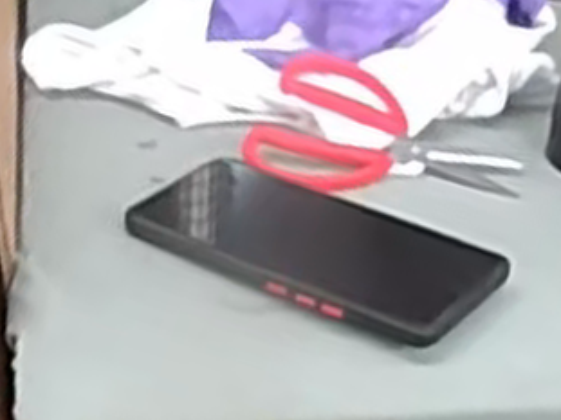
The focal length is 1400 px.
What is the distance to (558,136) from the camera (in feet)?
2.364

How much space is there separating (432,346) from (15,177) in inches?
9.00

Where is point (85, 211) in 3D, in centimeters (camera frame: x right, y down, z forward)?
(-8.9, 0.1, 64.8)

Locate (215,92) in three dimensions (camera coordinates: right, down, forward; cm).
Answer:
(-3.4, -6.1, 73.5)

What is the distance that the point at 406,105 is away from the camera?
738mm

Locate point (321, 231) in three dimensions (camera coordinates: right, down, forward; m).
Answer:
(0.019, 0.010, 0.624)

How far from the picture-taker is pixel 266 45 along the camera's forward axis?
30.10 inches

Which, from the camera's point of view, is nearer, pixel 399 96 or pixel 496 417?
pixel 496 417

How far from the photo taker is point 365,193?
0.662m

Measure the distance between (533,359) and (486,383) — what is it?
0.026m

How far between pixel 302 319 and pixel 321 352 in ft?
0.072

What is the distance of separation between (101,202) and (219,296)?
9.3cm

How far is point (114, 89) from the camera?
742 millimetres

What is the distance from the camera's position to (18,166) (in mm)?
683

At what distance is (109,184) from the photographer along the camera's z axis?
26.33 inches

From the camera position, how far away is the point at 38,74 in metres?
0.749

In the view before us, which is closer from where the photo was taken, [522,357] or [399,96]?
[522,357]

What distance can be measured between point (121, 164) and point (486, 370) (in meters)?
0.220

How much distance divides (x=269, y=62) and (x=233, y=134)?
0.056 m

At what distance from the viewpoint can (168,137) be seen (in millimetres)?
715

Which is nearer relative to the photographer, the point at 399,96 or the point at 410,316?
the point at 410,316
